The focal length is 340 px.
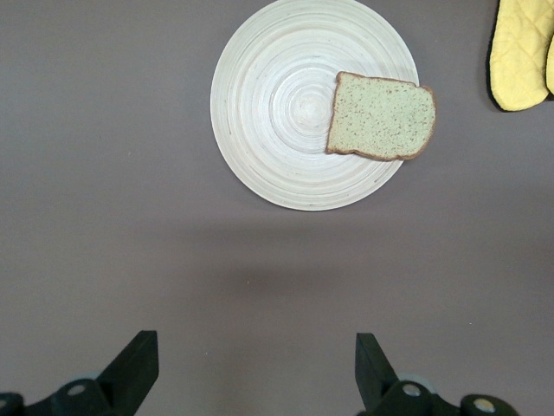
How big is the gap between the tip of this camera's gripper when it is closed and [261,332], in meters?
0.436

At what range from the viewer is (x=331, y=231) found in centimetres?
54.7

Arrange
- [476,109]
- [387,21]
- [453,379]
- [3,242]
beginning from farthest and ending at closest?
[453,379] → [3,242] → [476,109] → [387,21]

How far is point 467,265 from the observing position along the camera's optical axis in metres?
0.552

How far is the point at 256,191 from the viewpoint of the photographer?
52.2 cm

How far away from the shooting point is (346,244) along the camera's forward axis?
1.806ft

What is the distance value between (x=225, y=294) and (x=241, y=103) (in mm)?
308

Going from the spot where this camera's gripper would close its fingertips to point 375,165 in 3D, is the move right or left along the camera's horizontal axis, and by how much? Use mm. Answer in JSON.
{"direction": "right", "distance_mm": 153}

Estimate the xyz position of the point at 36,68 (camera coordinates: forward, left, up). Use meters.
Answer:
(0.505, 0.369, 0.217)

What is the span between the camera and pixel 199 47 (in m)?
0.503

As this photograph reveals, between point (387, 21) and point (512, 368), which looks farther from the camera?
point (512, 368)

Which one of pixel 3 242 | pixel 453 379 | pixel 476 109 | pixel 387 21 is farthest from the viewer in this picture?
pixel 453 379

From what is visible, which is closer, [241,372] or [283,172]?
[283,172]

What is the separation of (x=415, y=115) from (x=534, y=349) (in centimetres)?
46.5

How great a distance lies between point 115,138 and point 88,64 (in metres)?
0.114

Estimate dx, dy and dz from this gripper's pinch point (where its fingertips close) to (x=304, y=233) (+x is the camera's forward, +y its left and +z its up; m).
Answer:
(0.384, -0.050, 0.027)

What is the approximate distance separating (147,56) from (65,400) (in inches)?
20.33

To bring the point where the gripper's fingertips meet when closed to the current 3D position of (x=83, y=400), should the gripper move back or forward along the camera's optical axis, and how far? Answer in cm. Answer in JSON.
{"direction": "back", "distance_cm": 6.6}

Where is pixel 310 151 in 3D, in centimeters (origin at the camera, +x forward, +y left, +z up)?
(51.6, -4.7, 9.3)

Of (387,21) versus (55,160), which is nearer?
(387,21)

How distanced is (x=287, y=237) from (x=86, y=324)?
0.380 m

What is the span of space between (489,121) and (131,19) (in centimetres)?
56.6

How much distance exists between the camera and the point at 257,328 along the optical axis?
574 mm

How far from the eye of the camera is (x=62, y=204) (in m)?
0.540

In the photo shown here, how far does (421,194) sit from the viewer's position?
1.757ft

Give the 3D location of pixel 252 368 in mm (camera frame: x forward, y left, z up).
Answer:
(586, 48, -275)

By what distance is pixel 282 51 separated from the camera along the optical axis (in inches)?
19.16
